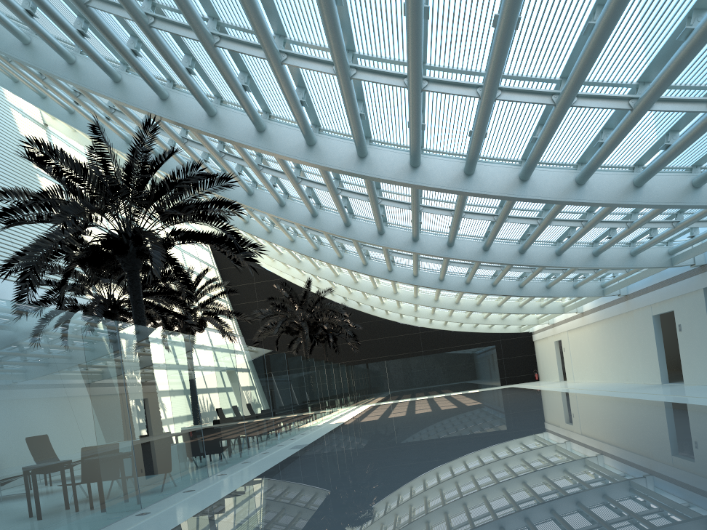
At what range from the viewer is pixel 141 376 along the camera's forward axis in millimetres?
9230

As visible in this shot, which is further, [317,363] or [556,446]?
[317,363]

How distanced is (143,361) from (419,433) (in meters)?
7.57

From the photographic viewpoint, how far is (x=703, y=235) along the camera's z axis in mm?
14921

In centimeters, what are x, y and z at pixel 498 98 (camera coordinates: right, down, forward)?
(187, -210, 871)

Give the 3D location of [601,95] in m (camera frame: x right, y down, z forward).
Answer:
(3.14, -2.09, 8.52)

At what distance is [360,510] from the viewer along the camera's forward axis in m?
6.47

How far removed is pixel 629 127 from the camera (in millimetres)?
8897

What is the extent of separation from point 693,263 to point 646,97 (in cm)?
1045

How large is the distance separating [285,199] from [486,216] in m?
6.10

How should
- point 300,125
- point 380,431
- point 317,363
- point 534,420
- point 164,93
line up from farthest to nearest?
point 317,363
point 380,431
point 534,420
point 164,93
point 300,125

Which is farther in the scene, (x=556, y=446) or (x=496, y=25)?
(x=556, y=446)

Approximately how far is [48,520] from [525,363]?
123 ft

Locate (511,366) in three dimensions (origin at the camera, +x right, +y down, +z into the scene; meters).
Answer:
(10.33, 6.58, 40.86)

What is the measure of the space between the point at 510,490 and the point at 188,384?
21.2 ft

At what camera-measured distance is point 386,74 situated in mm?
8919

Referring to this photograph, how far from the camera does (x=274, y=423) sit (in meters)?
16.9

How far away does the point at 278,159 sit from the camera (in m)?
13.5

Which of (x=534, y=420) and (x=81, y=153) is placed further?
(x=81, y=153)

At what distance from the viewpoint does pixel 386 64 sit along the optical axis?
908 centimetres

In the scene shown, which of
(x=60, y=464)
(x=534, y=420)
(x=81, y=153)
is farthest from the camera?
(x=81, y=153)

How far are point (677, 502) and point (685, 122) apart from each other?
6337 mm

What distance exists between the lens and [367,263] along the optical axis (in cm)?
2379
